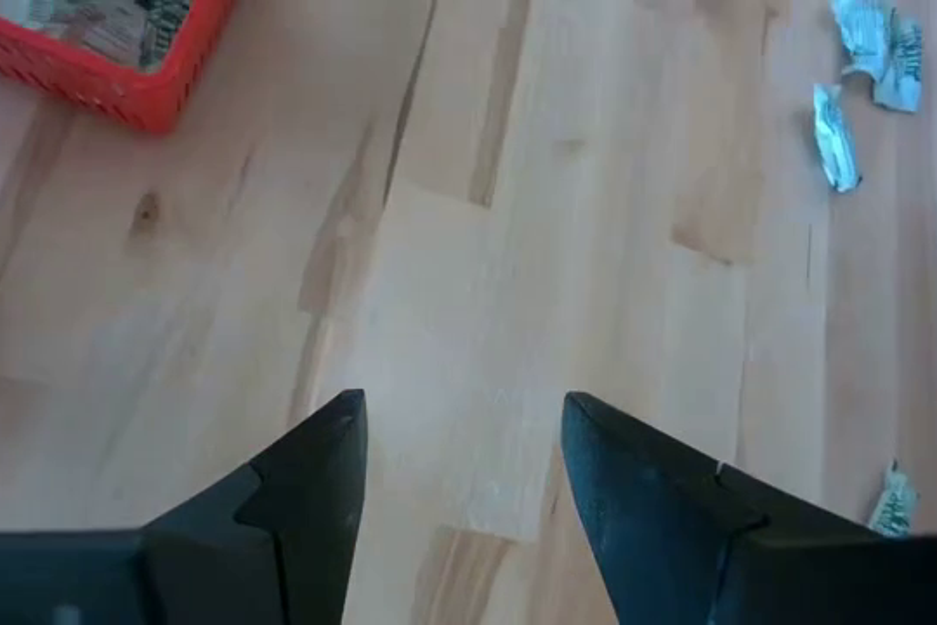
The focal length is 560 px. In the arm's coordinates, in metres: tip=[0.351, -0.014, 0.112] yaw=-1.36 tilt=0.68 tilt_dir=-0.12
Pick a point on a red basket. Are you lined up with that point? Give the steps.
Red basket: at (136, 96)
Where the gripper would land if it went straight down: (372, 449)
Gap right in the image ≈ -0.082 m
Gap up in the image ≈ 0.098 m
Image right, in the arm's axes = (cos(yaw), sin(yaw)) = (cos(-1.36), sin(-1.36)) = (0.209, -0.978)
Image up, in the arm's axes = (-sin(yaw), cos(yaw)) = (0.978, 0.209)
Move = gap right × image right + gap up × image up = -0.082 × (0.209, -0.978) + 0.098 × (0.978, 0.209) = (0.079, 0.101) m
Target = tip + move = (0.351, -0.014) + (0.079, 0.101) = (0.430, 0.087) m
Distance to move = √(0.079² + 0.101²) = 0.128 m
Lined up (within 0.02 m)? 0.128 ≥ 0.02, so no
